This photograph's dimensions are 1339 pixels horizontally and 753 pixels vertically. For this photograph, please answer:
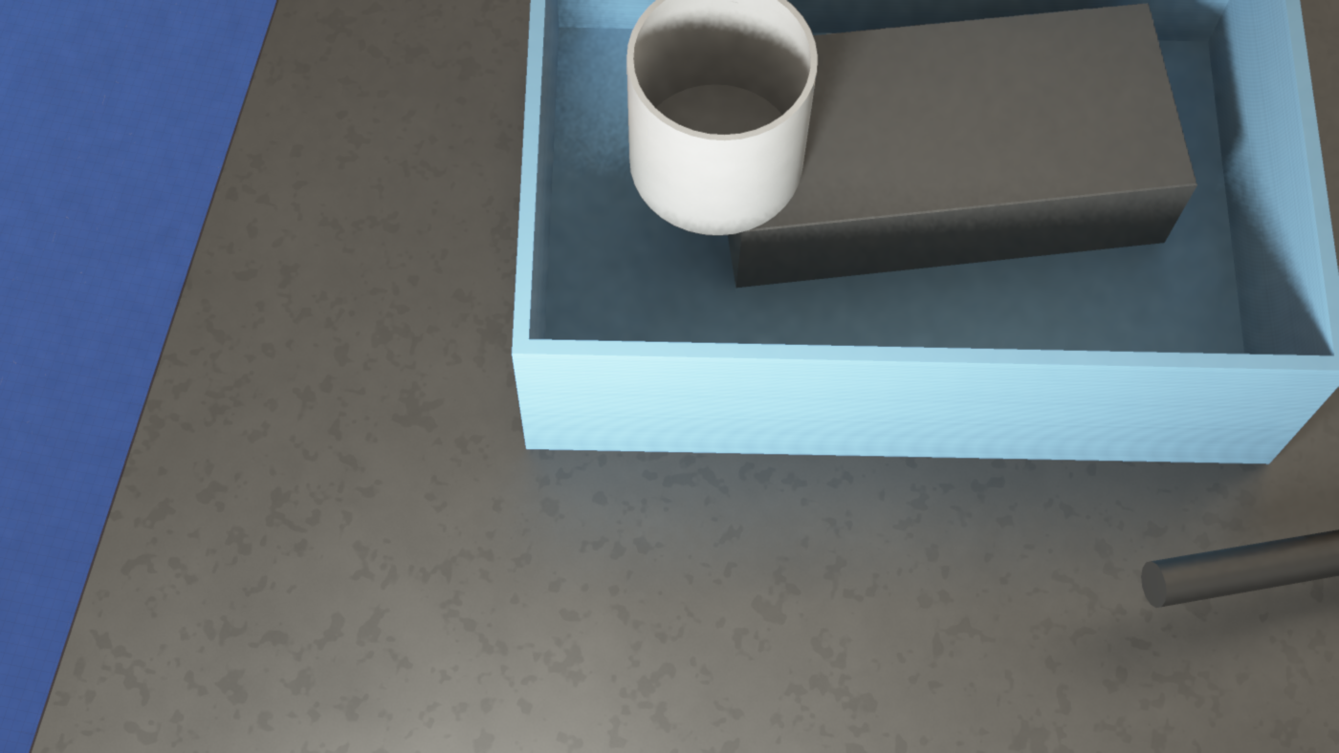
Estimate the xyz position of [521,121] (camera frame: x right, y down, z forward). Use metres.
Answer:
(-0.081, -0.140, 1.026)

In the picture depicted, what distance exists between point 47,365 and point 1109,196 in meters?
1.358

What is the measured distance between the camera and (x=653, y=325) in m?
0.975

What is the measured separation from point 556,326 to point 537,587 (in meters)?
0.141

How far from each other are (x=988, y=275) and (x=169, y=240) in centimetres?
126.6

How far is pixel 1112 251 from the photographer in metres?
0.997

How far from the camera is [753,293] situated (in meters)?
0.983

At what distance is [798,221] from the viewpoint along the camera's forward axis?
92.8cm

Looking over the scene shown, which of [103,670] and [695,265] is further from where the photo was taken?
[695,265]

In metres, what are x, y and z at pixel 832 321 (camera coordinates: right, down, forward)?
(0.086, -0.029, 0.978)

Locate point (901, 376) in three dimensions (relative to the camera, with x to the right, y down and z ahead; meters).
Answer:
(0.107, 0.000, 0.858)

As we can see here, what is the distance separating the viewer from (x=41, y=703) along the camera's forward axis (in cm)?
182.8

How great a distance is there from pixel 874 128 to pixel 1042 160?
0.284 feet

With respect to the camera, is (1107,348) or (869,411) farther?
(1107,348)

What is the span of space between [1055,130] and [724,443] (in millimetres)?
233

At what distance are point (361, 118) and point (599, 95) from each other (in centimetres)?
13.2

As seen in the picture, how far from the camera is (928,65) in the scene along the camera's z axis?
96.5 centimetres

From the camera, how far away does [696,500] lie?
94.1cm

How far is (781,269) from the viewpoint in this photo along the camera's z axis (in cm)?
97.1

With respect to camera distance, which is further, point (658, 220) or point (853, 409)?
point (658, 220)

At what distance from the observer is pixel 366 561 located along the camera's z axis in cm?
92.5
